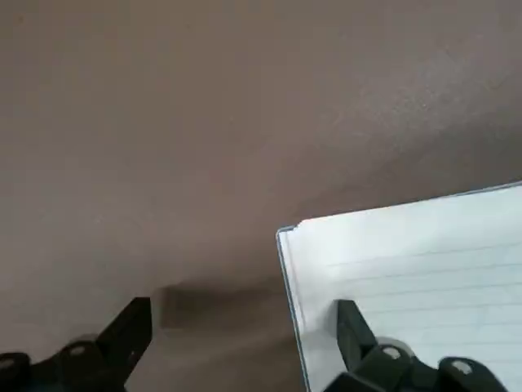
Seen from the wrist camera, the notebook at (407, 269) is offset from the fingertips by 7.3 centimetres to the right.
